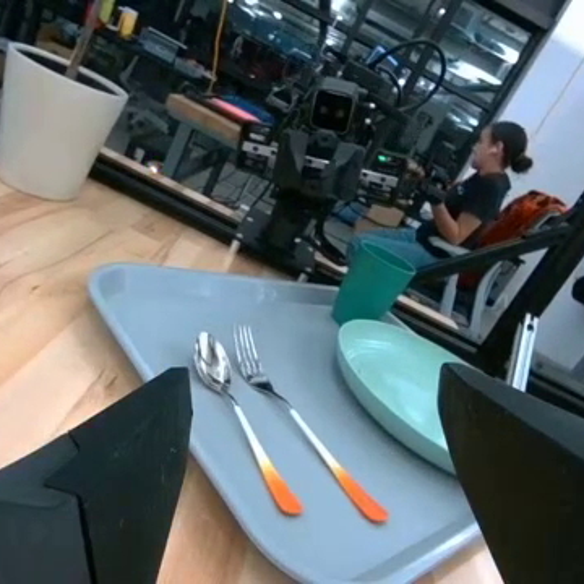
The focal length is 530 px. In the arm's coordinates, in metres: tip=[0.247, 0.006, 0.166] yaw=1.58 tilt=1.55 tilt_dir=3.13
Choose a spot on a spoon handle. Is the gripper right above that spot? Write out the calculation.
Spoon handle: pixel (287, 503)
Where the gripper would land: below the picture
Error right in the picture ≈ 0.092 m
Error up in the picture ≈ 0.177 m
Picture right, in the arm's axes = (cos(yaw), sin(yaw)) = (cos(1.58), sin(1.58)) = (-0.009, 1.000)
Picture up, in the arm's axes = (-sin(yaw), cos(yaw)) = (-1.000, -0.009)
Move = error right * picture right + error up * picture up = 0.092 * (-0.009, 1.000) + 0.177 * (-1.000, -0.009) = (-0.178, 0.090) m
Target = tip + move = (0.247, 0.006) + (-0.178, 0.090) = (0.069, 0.096) m
Distance to move = sqrt((-0.178)^2 + 0.090^2) = 0.199 m
Lined up (within 0.02 m)? 0.199 >= 0.02, so no
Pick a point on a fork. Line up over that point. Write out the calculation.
Fork: pixel (249, 362)
Where the gripper would land: below the picture
Error right in the picture ≈ 0.056 m
Error up in the picture ≈ 0.335 m
Picture right, in the arm's axes = (cos(yaw), sin(yaw)) = (cos(1.58), sin(1.58)) = (-0.009, 1.000)
Picture up, in the arm's axes = (-sin(yaw), cos(yaw)) = (-1.000, -0.009)
Move = error right * picture right + error up * picture up = 0.056 * (-0.009, 1.000) + 0.335 * (-1.000, -0.009) = (-0.336, 0.053) m
Target = tip + move = (0.247, 0.006) + (-0.336, 0.053) = (-0.089, 0.059) m
Distance to move = sqrt((-0.336)^2 + 0.053^2) = 0.340 m
Already lined up (within 0.02 m)? 0.340 >= 0.02, so no
